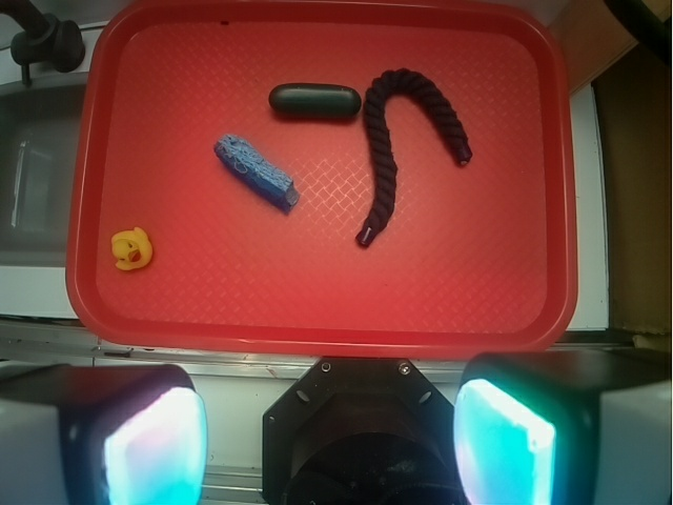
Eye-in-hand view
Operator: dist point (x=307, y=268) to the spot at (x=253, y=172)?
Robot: 8.6 centimetres.
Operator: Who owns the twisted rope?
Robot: The photo doesn't show who owns the rope, so I can't tell.
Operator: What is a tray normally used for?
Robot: Holding or carrying things
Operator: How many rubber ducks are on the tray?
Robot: One
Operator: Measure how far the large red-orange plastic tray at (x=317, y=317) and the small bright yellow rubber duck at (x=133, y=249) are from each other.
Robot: 15.2 centimetres.
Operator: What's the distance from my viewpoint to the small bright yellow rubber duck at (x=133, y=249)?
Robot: 26.3 centimetres.
